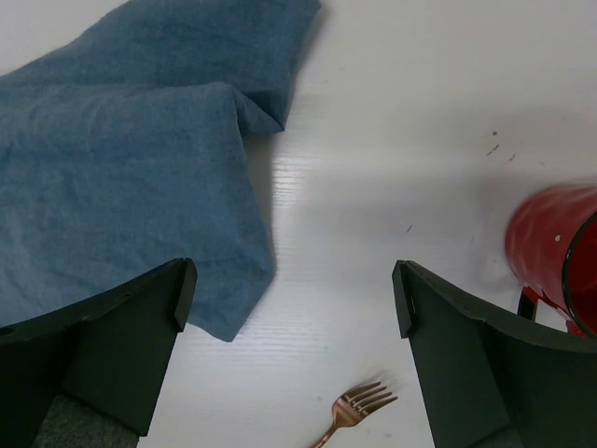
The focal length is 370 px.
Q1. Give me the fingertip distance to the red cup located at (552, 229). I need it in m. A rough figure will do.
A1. roughly 0.16 metres

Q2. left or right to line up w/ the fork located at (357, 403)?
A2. right

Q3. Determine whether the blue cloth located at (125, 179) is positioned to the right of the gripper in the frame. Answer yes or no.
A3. no

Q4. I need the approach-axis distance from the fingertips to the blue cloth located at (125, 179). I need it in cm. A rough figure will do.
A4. roughly 11 centimetres

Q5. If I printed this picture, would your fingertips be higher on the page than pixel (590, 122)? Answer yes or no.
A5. no

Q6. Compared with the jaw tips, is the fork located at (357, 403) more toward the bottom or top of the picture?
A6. bottom

